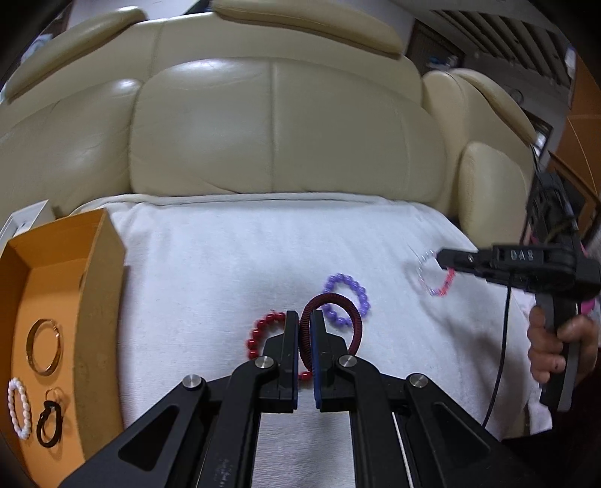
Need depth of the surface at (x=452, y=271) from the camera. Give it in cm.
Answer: 20.2
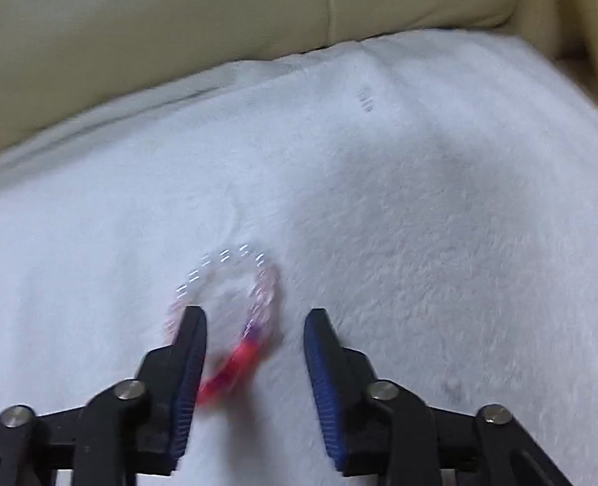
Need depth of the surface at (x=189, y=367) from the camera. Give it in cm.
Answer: 9.4
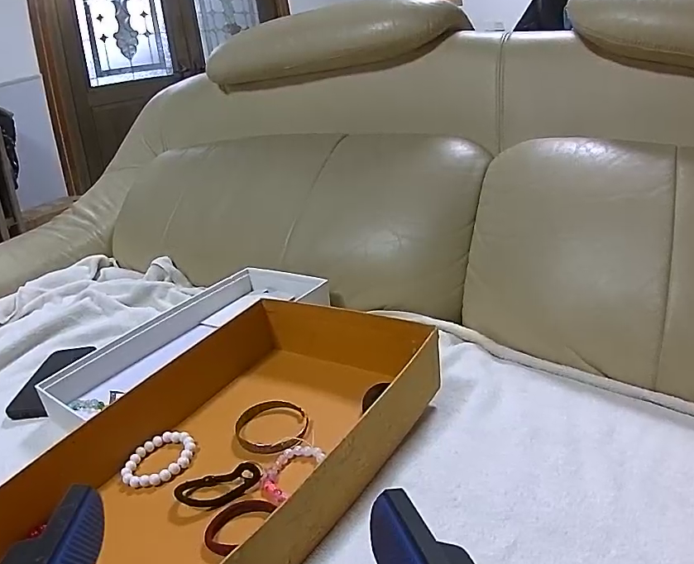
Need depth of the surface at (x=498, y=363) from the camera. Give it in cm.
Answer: 50.7
